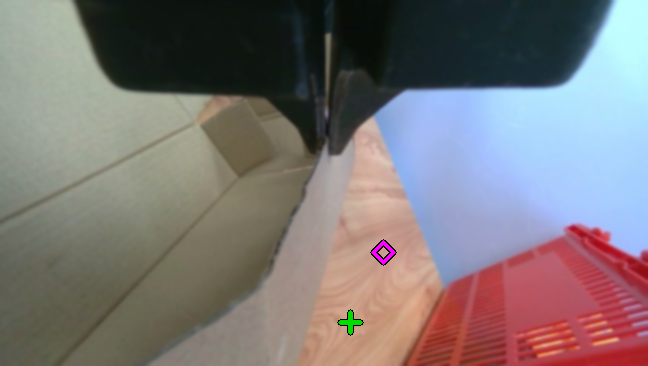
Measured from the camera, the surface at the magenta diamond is 0.429 m away.
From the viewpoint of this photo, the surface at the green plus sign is 0.297 m away.
